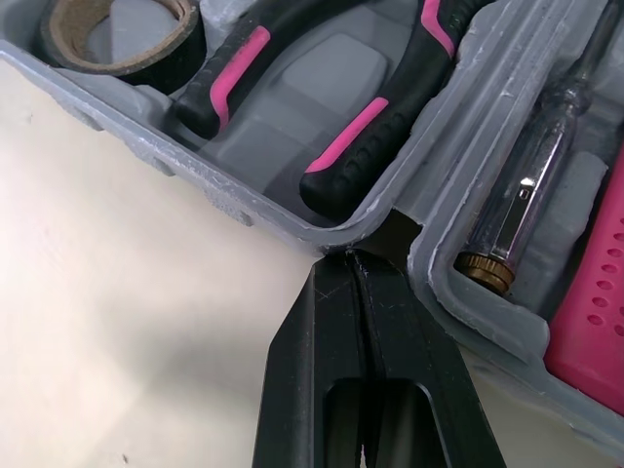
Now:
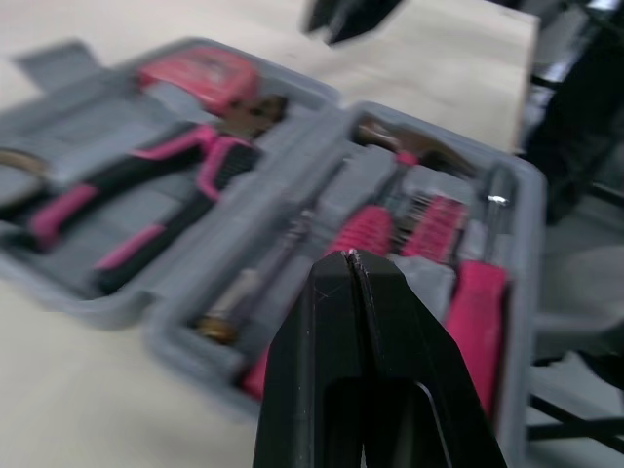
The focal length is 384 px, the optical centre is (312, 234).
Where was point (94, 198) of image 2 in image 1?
[268, 50]
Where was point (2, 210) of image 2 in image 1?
[150, 67]
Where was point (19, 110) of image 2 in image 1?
out of view
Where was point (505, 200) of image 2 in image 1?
out of view
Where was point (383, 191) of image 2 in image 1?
out of view
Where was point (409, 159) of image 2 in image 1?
out of view
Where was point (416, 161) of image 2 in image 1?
out of view
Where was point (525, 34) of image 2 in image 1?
out of view
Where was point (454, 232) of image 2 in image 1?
out of view
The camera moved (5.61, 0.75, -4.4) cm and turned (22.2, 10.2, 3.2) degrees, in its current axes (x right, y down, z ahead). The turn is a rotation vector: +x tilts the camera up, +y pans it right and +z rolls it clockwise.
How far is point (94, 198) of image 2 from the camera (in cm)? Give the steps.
Same point in image 1: (268, 50)
Lens distortion: small
Corrected for the turn = (268, 50) rotated by (-22.2, -10.2, -3.2) degrees = (198, 212)
Shift in x = 198 - 94 = 104 px
Pixels from centre = 198 - 312 = -114 px
Depth = (focal length * move right - pixels from centre * move ahead) / shift = (384 * 5.61 - (-114) * (-4.4)) / 104 = (2154.24 - 501.6) / 104 = 1652.64 / 104 = 15.9 cm
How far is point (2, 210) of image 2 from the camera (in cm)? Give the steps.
Same point in image 1: (150, 67)
Lens distortion: small
Corrected for the turn = (150, 67) rotated by (-22.2, -10.2, -3.2) degrees = (75, 229)
Shift in x = 75 - 2 = 73 px
Pixels from centre = 75 - 312 = -237 px
Depth = (focal length * move right - pixels from centre * move ahead) / shift = (384 * 5.61 - (-237) * (-4.4)) / 73 = (2154.24 - 1042.8) / 73 = 1111.44 / 73 = 15.2 cm
